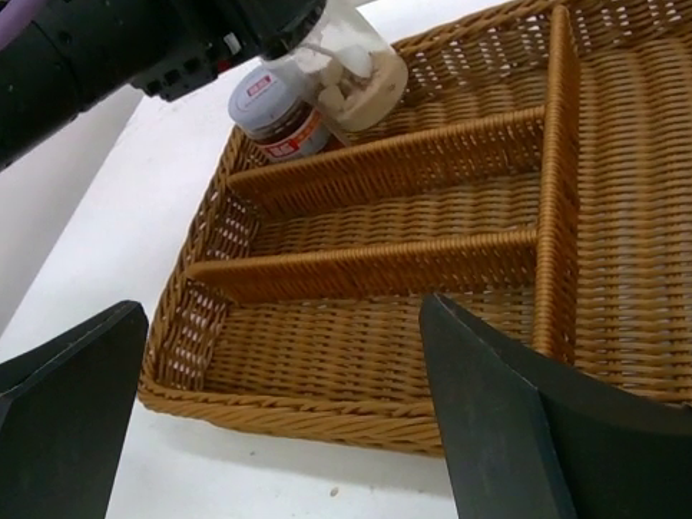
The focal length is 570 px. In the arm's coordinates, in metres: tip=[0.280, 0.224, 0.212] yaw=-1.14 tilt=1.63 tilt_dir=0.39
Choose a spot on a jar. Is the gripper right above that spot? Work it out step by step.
Jar: pixel (277, 118)
Where the gripper would land: (518, 506)
Gap right in the picture ≈ -0.073 m
Gap up in the picture ≈ 0.256 m
Picture right, in the arm's axes = (cos(yaw), sin(yaw)) = (cos(-1.14), sin(-1.14)) = (0.418, -0.909)
Picture up, in the arm's axes = (-sin(yaw), cos(yaw)) = (0.909, 0.418)
Move = gap right · picture right + gap up · picture up = -0.073 · (0.418, -0.909) + 0.256 · (0.909, 0.418) = (0.202, 0.173) m
Goal = tip + move = (0.280, 0.224) + (0.202, 0.173) = (0.482, 0.397) m
Distance to move = √(0.202² + 0.173²) = 0.266 m
Lined up (within 0.02 m)? 0.266 ≥ 0.02, so no
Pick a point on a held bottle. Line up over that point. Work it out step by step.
Held bottle: pixel (348, 68)
Where the gripper would land: (518, 506)
Gap right in the picture ≈ -0.005 m
Gap up in the picture ≈ 0.238 m
Picture right, in the arm's axes = (cos(yaw), sin(yaw)) = (cos(-1.14), sin(-1.14)) = (0.418, -0.909)
Picture up, in the arm's axes = (-sin(yaw), cos(yaw)) = (0.909, 0.418)
Move = gap right · picture right + gap up · picture up = -0.005 · (0.418, -0.909) + 0.238 · (0.909, 0.418) = (0.214, 0.104) m
Goal = tip + move = (0.280, 0.224) + (0.214, 0.104) = (0.494, 0.328) m
Distance to move = √(0.214² + 0.104²) = 0.238 m
Lined up before moving (within 0.02 m)? 0.238 ≥ 0.02, so no
